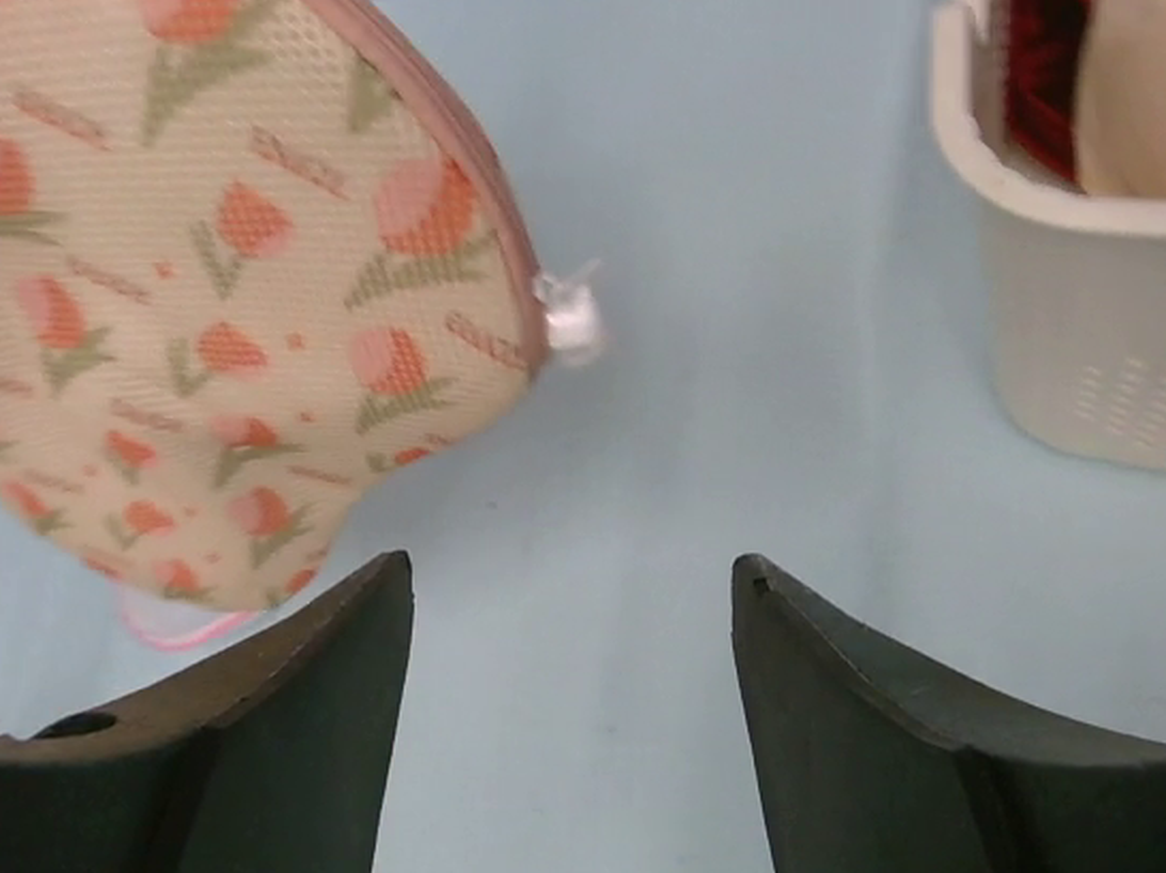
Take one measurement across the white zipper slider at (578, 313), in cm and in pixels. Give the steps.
Real span ≈ 1.5 cm
Edge pixels: (545, 317), (598, 312)
Span in the image = √((598 − 545)² + (317 − 312)²) = 53 px
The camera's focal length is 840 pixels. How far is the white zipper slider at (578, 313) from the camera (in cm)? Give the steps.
Distance from the camera = focal length × real span / span in the image = 840 × 1.5 / 53 = 23.8 cm
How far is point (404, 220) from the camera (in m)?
0.206
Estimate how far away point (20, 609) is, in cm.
63.9
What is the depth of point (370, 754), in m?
0.119
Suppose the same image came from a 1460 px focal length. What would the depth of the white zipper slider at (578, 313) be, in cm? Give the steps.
Distance from the camera = focal length × real span / span in the image = 1460 × 1.5 / 53 = 41.3 cm
